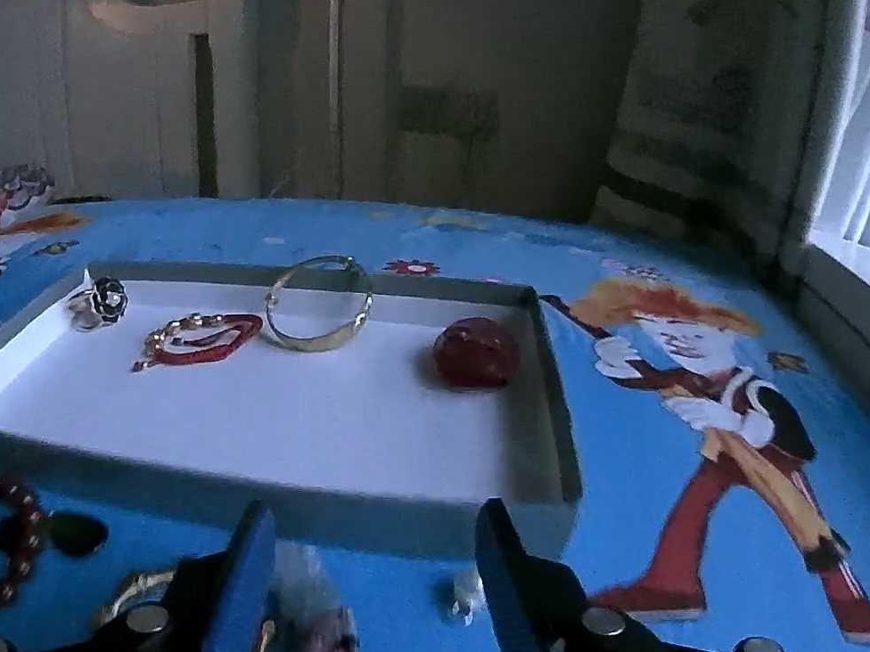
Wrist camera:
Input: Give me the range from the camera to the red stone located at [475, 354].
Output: From the lens, the red stone located at [475, 354] is about 262mm away.
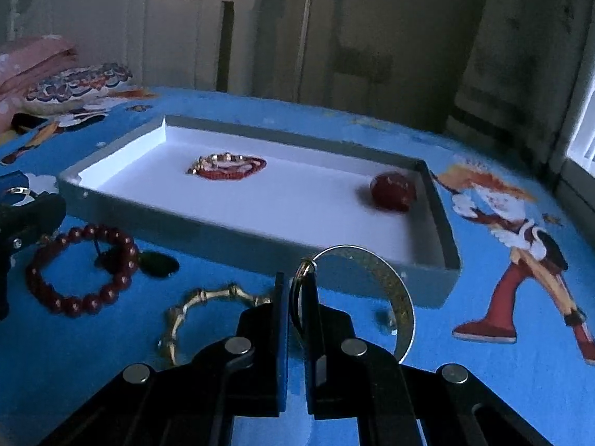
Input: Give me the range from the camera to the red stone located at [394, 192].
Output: From the lens, the red stone located at [394, 192] is about 266mm away.
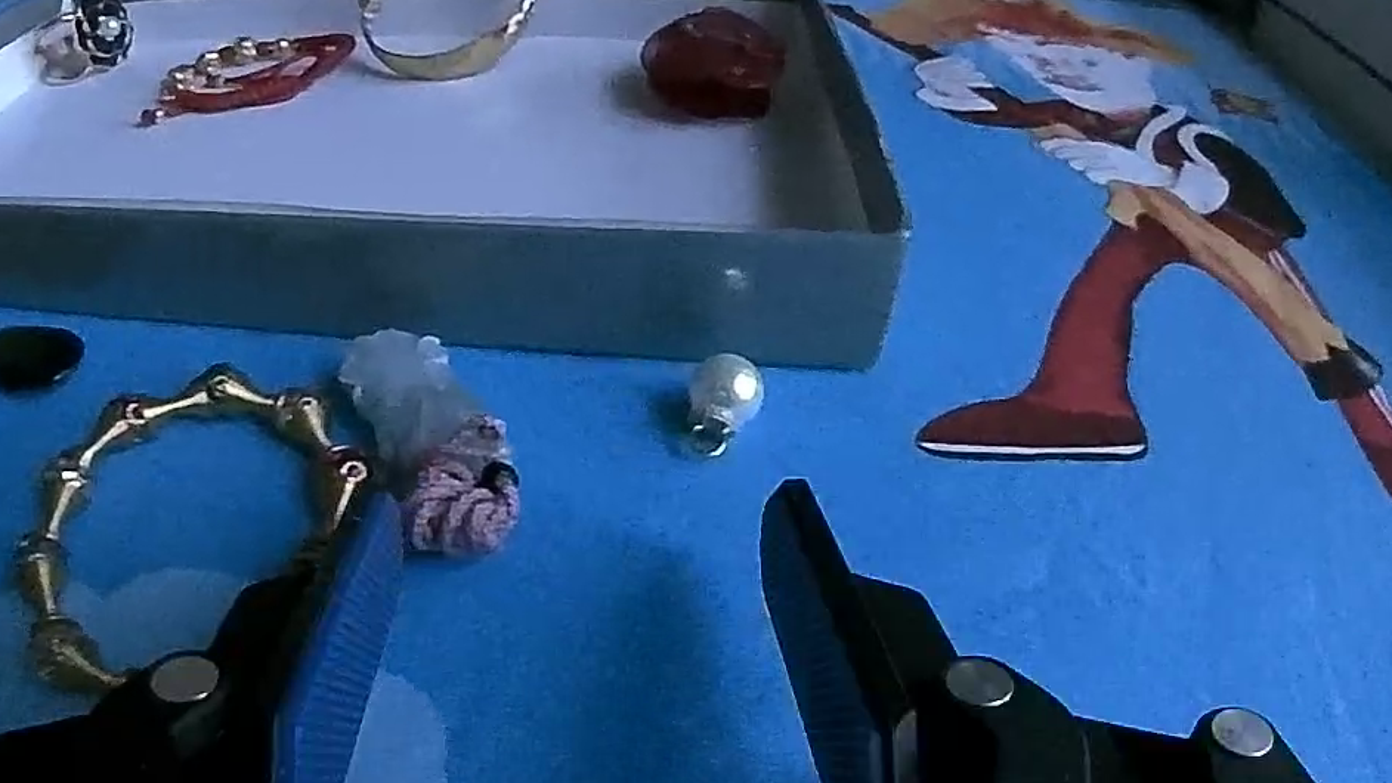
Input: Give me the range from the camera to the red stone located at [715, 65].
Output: From the lens, the red stone located at [715, 65] is about 252mm away.
